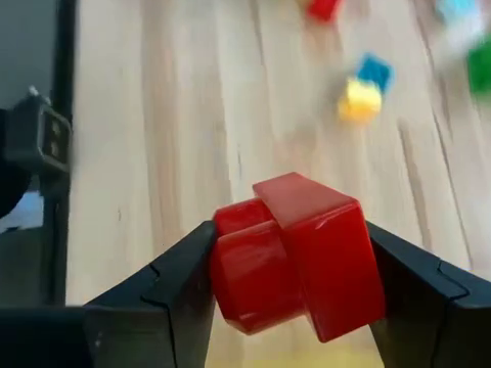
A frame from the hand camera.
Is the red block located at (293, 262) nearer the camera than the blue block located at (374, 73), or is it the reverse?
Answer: The red block
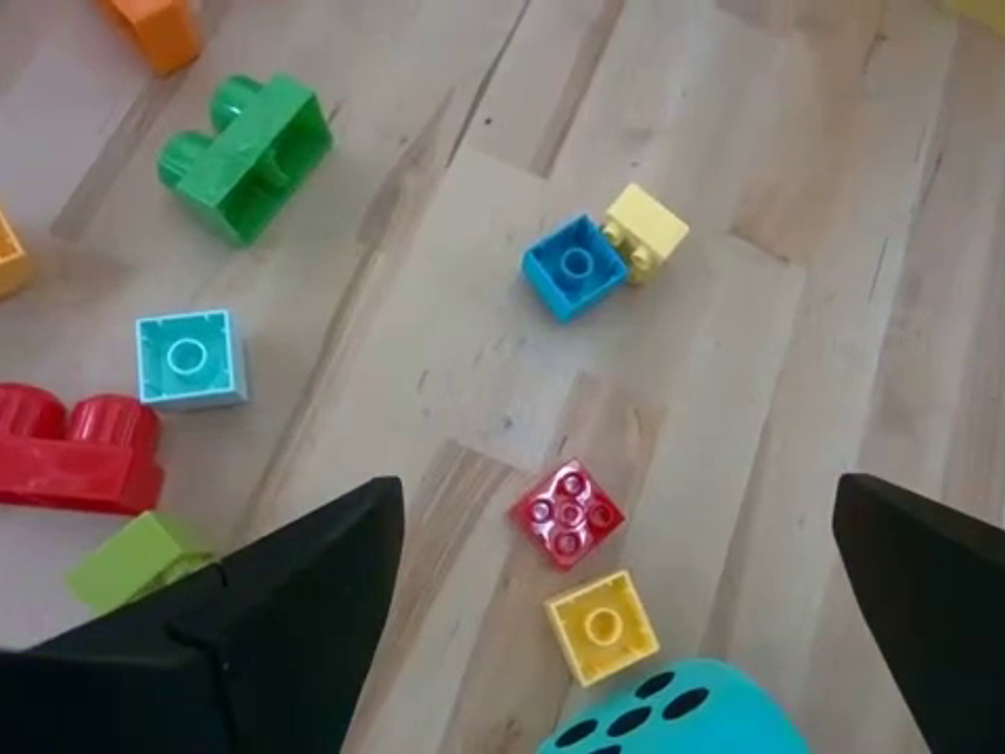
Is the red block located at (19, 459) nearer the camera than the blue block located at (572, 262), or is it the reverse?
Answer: The red block
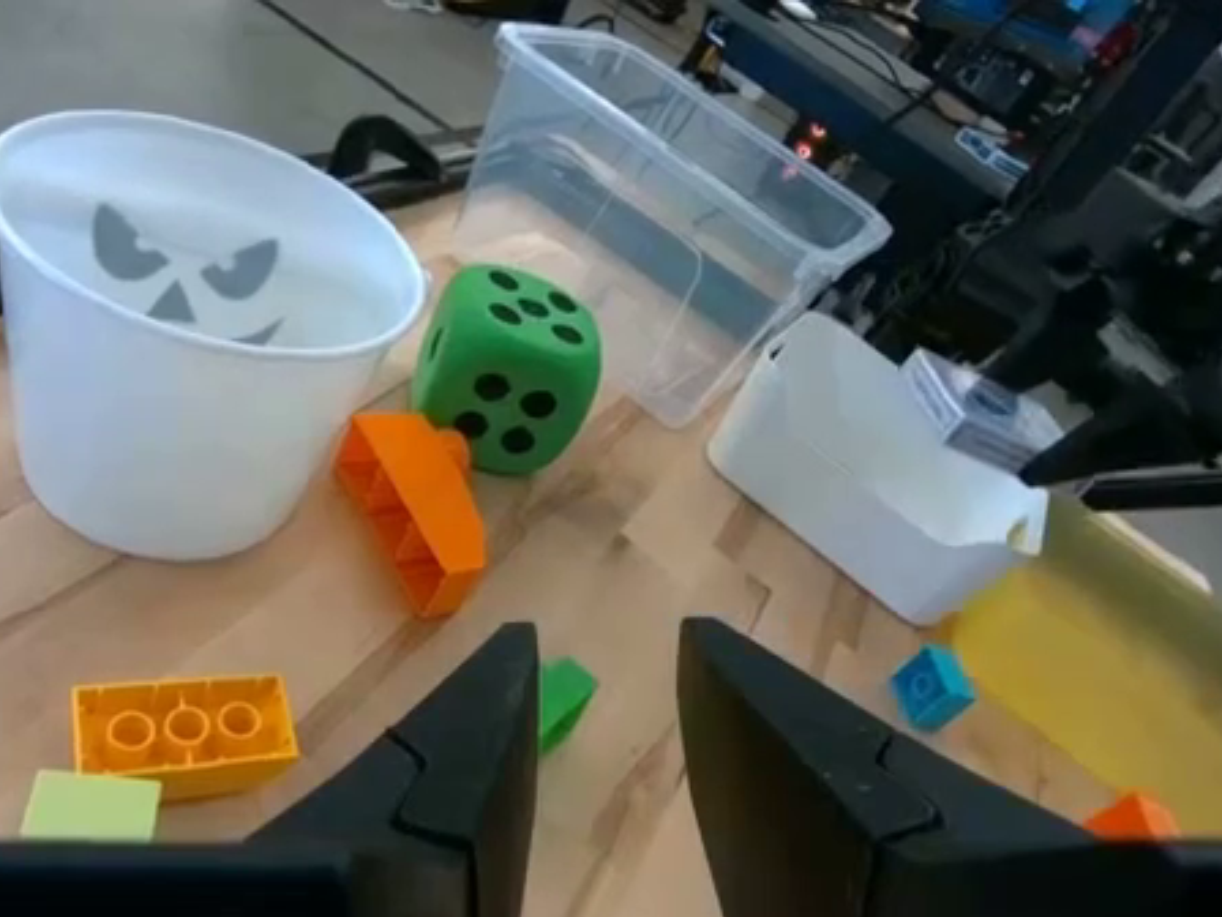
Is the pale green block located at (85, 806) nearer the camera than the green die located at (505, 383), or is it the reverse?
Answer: The pale green block
